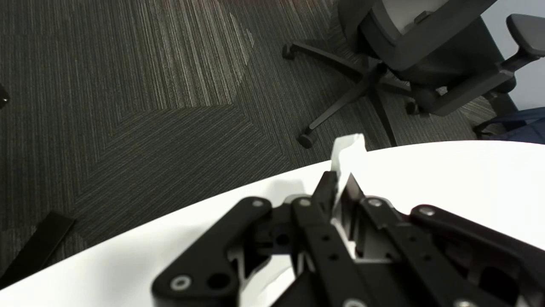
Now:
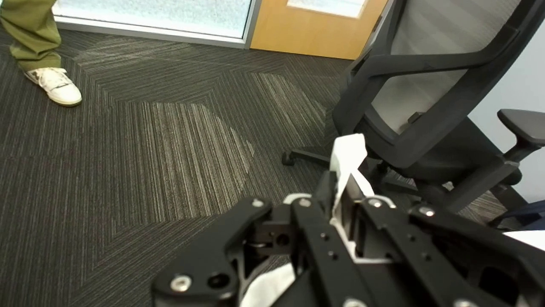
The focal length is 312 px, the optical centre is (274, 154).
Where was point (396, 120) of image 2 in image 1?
[402, 19]
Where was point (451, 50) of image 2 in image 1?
out of view
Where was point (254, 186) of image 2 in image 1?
[253, 79]
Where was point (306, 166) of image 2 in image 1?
[306, 61]
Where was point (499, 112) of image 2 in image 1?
[508, 18]
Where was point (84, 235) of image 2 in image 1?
[91, 117]
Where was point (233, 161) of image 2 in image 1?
[233, 51]
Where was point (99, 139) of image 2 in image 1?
[92, 19]
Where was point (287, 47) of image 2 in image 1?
out of view
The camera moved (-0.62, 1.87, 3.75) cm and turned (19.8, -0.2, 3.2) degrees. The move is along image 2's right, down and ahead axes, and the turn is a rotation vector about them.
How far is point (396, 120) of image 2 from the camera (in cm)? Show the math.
In image 1: (402, 19)
Lens distortion: small
With the camera's turn undone = (402, 19) rotated by (-19.8, 0.2, -3.2) degrees = (388, 128)
Shift in x = 388 − 396 = -8 px, too small to triangulate
Estimated depth ≈ 83.3 cm
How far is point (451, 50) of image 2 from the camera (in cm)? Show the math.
In image 1: out of view, so can't triangulate
Estimated depth ≈ 72.1 cm
